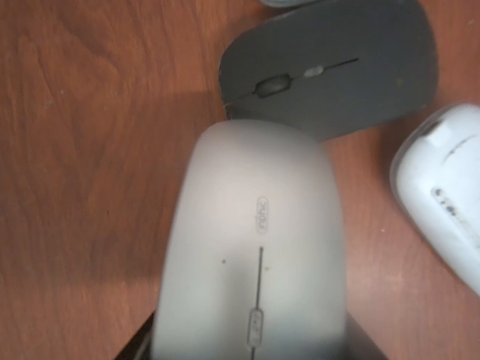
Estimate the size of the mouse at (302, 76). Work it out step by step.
Physical span ≈ 10.5 cm
Endpoints: (222, 100), (434, 39)
Span in pixels = √((434 − 222)² + (100 − 39)²) = 221 px
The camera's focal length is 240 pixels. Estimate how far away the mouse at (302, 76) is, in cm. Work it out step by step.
Distance from the camera = focal length × physical span / span in pixels = 240 × 10.5 / 221 = 11.4 cm
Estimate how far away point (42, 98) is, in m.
0.125
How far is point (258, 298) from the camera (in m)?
0.062
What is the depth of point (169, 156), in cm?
12.9
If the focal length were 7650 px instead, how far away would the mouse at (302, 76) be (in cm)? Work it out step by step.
Distance from the camera = focal length × physical span / span in pixels = 7650 × 10.5 / 221 = 363.5 cm
